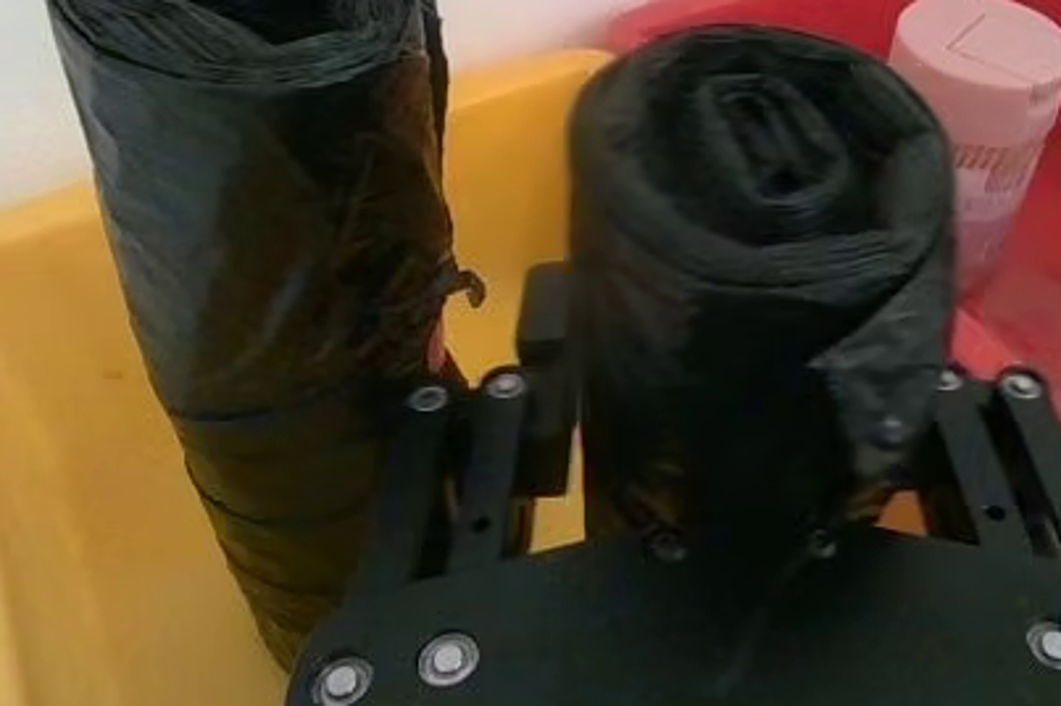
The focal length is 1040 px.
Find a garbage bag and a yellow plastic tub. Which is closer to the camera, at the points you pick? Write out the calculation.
Garbage bag: pixel (254, 64), depth ~ 12.8 cm
Yellow plastic tub: pixel (114, 686), depth ~ 22.8 cm
Compare the depths: 12.8 < 22.8
Answer: garbage bag
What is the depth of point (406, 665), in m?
0.10
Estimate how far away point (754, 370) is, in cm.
11.8
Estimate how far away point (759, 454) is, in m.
0.12
